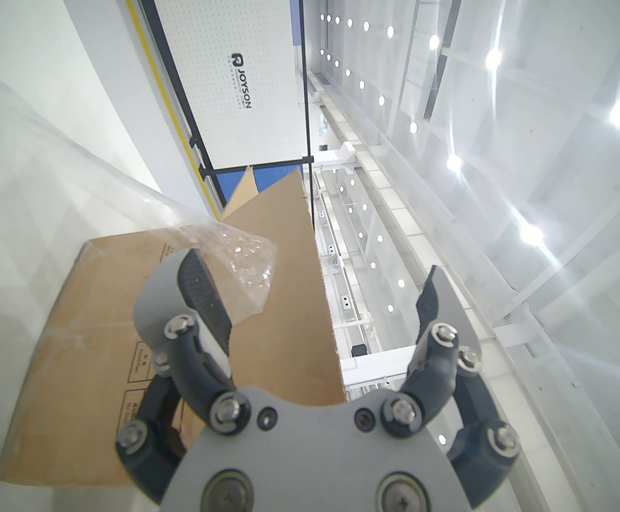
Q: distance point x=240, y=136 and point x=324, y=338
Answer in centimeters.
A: 242.1 cm
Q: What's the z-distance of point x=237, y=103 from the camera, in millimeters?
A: 1924 mm
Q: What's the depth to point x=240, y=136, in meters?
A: 2.137 m
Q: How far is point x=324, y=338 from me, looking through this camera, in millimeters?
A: 140 mm
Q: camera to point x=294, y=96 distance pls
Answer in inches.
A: 77.4 in
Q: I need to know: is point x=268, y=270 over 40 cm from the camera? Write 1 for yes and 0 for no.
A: 0
